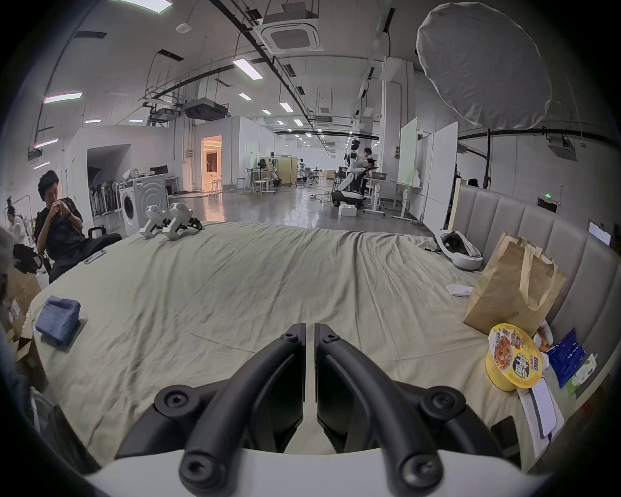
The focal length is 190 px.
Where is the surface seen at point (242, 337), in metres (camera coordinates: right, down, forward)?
(-0.135, 0.176, 0.327)

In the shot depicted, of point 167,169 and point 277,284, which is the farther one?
point 167,169

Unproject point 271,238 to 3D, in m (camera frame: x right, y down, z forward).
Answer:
(-0.174, -0.045, 0.828)

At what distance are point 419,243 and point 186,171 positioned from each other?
800.9 centimetres

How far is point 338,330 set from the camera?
36.0 cm

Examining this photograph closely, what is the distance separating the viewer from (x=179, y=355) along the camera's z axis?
25.5 centimetres

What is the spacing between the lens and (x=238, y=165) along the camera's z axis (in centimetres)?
617.9

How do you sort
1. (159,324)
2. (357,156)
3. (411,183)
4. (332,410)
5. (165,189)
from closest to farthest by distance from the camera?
1. (332,410)
2. (159,324)
3. (165,189)
4. (411,183)
5. (357,156)

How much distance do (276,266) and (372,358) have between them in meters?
0.405

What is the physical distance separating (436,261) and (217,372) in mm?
825

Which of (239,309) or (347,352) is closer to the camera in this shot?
(347,352)

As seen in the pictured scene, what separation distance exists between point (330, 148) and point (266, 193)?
3.035m

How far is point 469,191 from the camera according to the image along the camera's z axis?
2.345ft

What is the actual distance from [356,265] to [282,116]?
7.994 metres

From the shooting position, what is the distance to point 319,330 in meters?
0.091

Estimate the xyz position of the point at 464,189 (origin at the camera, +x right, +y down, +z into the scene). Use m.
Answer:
(0.852, -0.328, 0.759)

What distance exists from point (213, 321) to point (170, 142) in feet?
27.218

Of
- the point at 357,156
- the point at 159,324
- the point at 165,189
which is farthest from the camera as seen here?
the point at 357,156

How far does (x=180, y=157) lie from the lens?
213.98 inches

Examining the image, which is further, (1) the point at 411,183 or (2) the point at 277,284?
(1) the point at 411,183

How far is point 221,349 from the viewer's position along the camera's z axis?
0.955 feet

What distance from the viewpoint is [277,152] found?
6.654m

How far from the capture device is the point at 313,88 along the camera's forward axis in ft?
17.753
